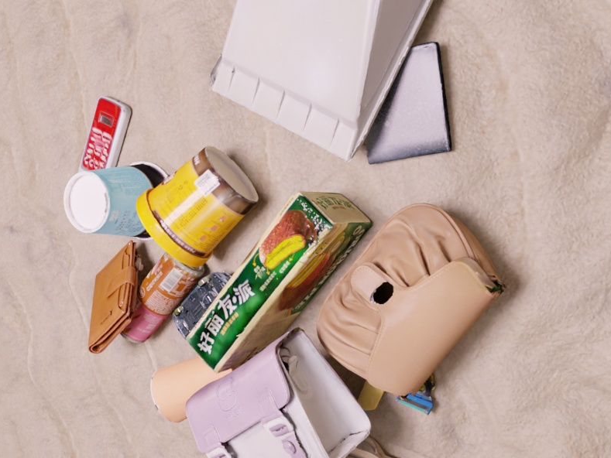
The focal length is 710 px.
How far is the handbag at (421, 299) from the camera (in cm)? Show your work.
Edge pixels: (467, 228), (348, 370)
Physical size ≈ 20.2 cm
Apparent size = √((467 - 348)² + (370 - 228)²) = 185 px
Depth = focal length × physical size / apparent size = 710 × 20.2 / 185 = 77.5 cm
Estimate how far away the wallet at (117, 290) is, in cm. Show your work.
Edge pixels: (132, 240), (91, 353)
Physical size ≈ 16.4 cm
Apparent size = √((132 - 91)² + (353 - 240)²) = 120 px
Depth = focal length × physical size / apparent size = 710 × 16.4 / 120 = 97.0 cm
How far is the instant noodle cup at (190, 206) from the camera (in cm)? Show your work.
Edge pixels: (157, 244), (237, 164)
Physical size ≈ 14.2 cm
Apparent size = √((237 - 157)² + (244 - 164)²) = 113 px
Depth = focal length × physical size / apparent size = 710 × 14.2 / 113 = 89.2 cm
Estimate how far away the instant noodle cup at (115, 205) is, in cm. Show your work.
Edge pixels: (68, 181), (164, 180)
Physical size ≈ 12.8 cm
Apparent size = √((164 - 68)² + (181 - 180)²) = 96 px
Depth = focal length × physical size / apparent size = 710 × 12.8 / 96 = 94.7 cm
